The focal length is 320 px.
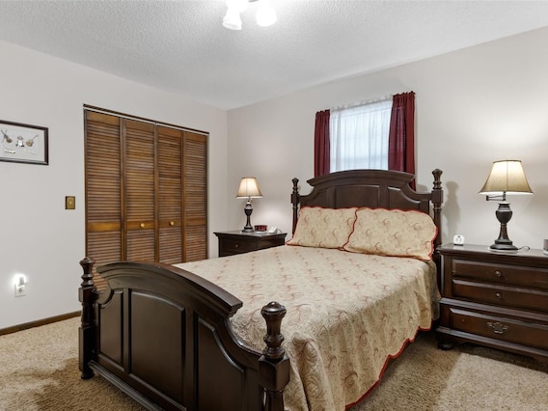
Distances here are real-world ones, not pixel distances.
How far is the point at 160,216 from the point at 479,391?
11.6ft

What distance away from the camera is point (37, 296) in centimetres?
304

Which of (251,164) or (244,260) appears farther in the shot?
(251,164)

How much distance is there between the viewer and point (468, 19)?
2378 mm

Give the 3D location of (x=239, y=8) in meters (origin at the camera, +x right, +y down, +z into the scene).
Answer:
(-0.21, -1.24, 2.05)

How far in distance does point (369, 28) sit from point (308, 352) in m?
2.43

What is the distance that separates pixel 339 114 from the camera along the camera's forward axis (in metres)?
3.57

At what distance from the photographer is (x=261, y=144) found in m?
4.36

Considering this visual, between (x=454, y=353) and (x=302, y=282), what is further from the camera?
(x=454, y=353)

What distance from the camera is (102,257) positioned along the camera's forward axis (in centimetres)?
354

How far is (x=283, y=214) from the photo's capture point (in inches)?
163

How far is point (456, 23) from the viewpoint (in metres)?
2.43

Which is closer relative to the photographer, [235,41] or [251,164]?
[235,41]

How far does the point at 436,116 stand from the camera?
117 inches

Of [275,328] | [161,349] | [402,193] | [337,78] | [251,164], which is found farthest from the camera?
[251,164]

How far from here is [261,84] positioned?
3.74 meters

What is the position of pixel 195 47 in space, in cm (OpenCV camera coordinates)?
(-69, -139, 289)

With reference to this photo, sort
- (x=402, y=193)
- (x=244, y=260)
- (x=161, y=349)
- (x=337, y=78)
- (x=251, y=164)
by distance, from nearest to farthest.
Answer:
(x=161, y=349) < (x=244, y=260) < (x=402, y=193) < (x=337, y=78) < (x=251, y=164)

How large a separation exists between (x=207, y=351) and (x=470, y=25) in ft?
9.52

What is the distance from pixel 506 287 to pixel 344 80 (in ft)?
8.28

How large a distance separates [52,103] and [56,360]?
7.51ft

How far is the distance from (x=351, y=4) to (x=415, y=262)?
1.89m

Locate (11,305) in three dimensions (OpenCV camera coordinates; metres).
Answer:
(-2.28, 0.87, 2.89)
